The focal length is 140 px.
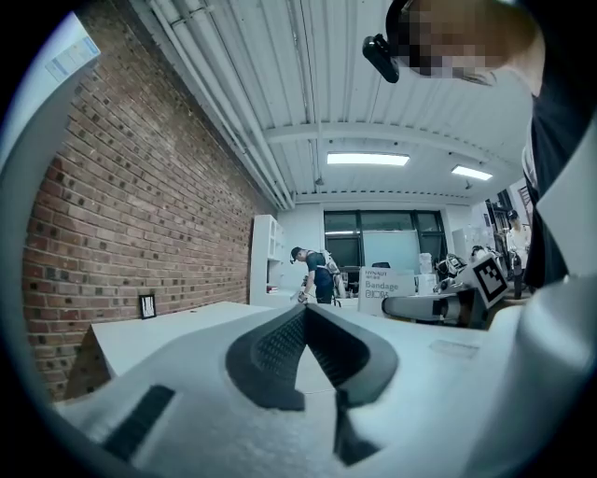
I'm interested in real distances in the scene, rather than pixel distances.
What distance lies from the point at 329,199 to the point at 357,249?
145.1 cm

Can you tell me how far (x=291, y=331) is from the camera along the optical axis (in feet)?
0.278

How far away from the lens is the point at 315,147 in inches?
81.88

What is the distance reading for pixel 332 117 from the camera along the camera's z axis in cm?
150.0

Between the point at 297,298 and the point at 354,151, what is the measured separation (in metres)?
2.244

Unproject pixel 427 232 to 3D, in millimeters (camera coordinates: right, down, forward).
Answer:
(3614, -60, 3278)

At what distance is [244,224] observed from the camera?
196.4cm

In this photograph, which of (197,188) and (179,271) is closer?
(179,271)

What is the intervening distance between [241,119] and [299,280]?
9.524ft

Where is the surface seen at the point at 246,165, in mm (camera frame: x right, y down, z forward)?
(-864, -1067, 1942)

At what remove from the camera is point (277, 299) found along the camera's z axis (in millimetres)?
1767

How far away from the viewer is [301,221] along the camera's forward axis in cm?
338.4

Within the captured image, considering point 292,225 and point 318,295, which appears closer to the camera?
point 318,295

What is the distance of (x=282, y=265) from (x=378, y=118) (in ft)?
9.723

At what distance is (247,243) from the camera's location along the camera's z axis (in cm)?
202.3

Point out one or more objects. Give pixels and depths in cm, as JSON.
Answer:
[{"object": "box", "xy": [377, 280], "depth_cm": 19.5}]

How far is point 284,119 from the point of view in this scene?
61.97 inches
